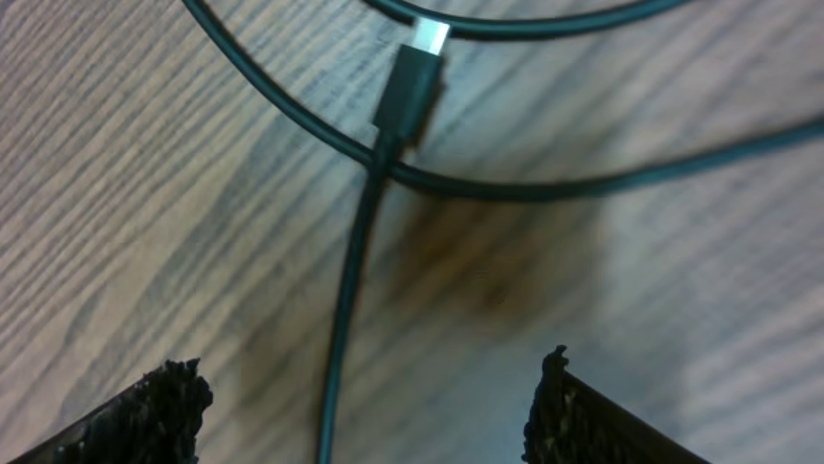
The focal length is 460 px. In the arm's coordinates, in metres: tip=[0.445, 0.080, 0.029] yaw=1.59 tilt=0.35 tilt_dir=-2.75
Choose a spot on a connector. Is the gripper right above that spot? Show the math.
Connector: at (414, 79)
Going straight down, the gripper lands at: (387, 333)
Offset right in the picture ≈ 0.006 m
Offset up in the picture ≈ 0.067 m
Picture right, in the arm's axes = (cos(yaw), sin(yaw)) = (cos(1.59), sin(1.59)) = (-0.019, 1.000)
Picture up, in the arm's axes = (-sin(yaw), cos(yaw)) = (-1.000, -0.019)
Move = offset right × picture right + offset up × picture up = 0.006 × (-0.019, 1.000) + 0.067 × (-1.000, -0.019) = (-0.067, 0.005) m
Goal = tip + move = (0.445, 0.080) + (-0.067, 0.005) = (0.378, 0.085) m
Length of the move = √((-0.067)² + 0.005²) = 0.067 m
Lined up (within 0.02 m)? 0.067 ≥ 0.02, so no
